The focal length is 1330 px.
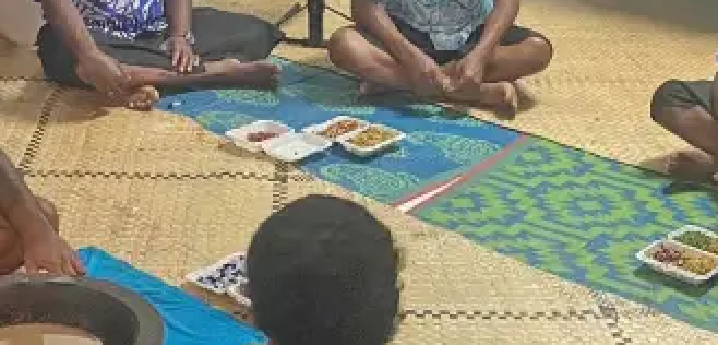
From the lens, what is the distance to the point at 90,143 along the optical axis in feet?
12.2

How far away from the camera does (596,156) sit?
360cm

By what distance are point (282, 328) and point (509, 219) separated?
186 cm

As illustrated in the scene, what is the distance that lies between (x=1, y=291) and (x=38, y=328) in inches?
3.4

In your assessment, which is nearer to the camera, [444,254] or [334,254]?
[334,254]

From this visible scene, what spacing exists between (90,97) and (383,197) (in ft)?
3.82

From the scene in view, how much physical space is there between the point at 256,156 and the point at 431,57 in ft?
2.33

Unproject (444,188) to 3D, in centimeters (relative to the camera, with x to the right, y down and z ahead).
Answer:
(22, 4, 339)

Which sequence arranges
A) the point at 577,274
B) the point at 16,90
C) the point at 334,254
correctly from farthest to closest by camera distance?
1. the point at 16,90
2. the point at 577,274
3. the point at 334,254

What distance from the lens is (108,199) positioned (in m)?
3.33

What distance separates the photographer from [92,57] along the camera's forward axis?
12.9 ft

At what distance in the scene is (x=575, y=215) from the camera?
10.7 ft

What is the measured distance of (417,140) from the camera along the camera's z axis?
3.70 meters

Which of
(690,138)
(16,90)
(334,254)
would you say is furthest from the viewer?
(16,90)

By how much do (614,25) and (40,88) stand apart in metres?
2.04

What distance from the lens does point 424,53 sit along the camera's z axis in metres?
4.01

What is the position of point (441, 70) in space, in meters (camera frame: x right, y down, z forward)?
(0.25, -0.30, 3.93)

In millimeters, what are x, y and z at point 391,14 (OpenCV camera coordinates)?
(101, -485, 4094)

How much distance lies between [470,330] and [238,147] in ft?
3.76

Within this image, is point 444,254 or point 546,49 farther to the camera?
point 546,49

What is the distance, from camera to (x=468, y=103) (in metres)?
3.97

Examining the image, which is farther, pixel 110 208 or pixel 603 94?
pixel 603 94

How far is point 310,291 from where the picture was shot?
1.40 meters
